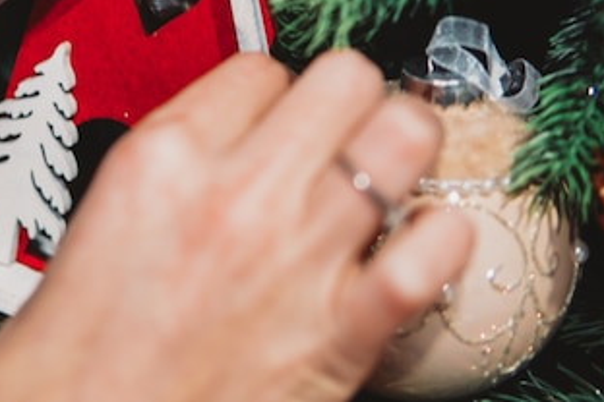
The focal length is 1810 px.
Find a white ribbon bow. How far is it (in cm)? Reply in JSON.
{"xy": [483, 68], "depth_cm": 52.6}
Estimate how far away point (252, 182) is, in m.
0.466
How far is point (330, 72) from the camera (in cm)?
47.8
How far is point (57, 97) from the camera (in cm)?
58.1
